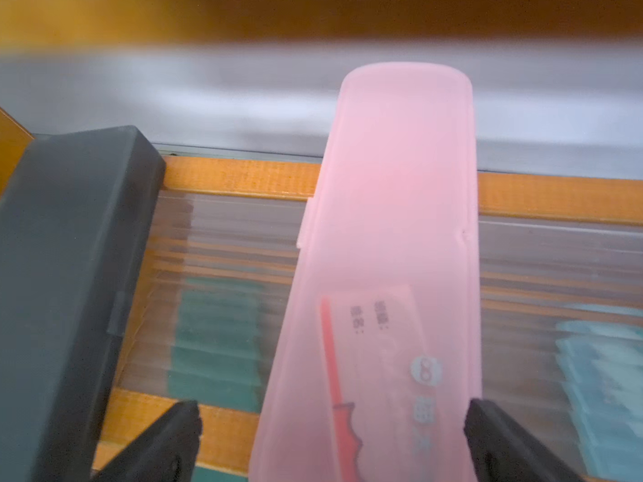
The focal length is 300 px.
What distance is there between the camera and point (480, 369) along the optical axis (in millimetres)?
109

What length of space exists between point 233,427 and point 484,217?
0.143m

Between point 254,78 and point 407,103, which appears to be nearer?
point 407,103

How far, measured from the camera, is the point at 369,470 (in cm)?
9.8

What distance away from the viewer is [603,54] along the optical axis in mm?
231

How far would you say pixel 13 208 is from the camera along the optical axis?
15.0 cm

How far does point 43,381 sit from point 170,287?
5.7 cm

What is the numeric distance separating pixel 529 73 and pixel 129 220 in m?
0.308

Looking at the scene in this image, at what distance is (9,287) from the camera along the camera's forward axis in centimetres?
12.8

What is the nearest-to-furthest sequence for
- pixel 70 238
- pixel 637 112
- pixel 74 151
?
pixel 70 238, pixel 74 151, pixel 637 112

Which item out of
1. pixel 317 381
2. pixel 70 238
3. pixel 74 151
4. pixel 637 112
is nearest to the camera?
pixel 317 381

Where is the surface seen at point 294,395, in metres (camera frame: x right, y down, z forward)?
(-0.010, 0.053, 0.111)

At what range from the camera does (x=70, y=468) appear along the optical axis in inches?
4.26

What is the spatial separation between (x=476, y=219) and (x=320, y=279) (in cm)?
7.2

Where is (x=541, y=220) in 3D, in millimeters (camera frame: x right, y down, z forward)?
(104, -9, 146)

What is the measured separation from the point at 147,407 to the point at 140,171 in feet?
0.359

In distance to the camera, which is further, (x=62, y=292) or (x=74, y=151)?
(x=74, y=151)

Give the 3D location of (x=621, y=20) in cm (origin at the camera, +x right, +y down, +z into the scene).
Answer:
(20.6, -14.2, 21.2)

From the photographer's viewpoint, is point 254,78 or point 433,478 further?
point 254,78

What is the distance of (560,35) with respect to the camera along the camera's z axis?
0.744 feet

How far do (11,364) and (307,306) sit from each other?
113 mm

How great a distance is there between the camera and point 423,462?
9.7 cm

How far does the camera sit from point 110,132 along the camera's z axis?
0.170 metres
